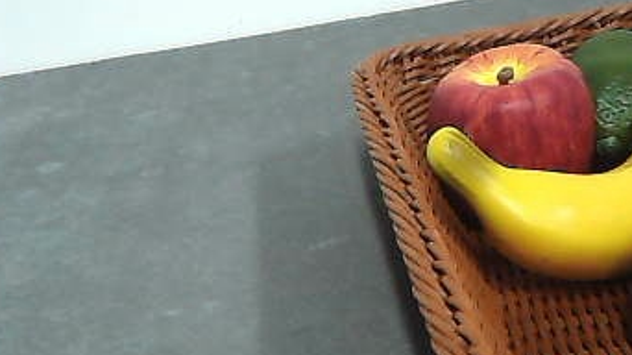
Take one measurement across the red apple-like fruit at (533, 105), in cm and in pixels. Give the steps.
True size ≈ 6.4 cm
Endpoints: (433, 96), (593, 111)
Apparent size = sqrt((593 - 433)^2 + (111 - 96)^2) = 161 px
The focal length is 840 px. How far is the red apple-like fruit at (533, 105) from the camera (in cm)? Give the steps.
Distance = focal length * true size / apparent size = 840 * 6.4 / 161 = 33.4 cm
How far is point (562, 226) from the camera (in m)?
0.298
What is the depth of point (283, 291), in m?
0.375
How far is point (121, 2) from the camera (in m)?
0.677
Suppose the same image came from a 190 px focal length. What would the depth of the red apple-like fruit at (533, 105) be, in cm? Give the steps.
Distance = focal length * true size / apparent size = 190 * 6.4 / 161 = 7.6 cm
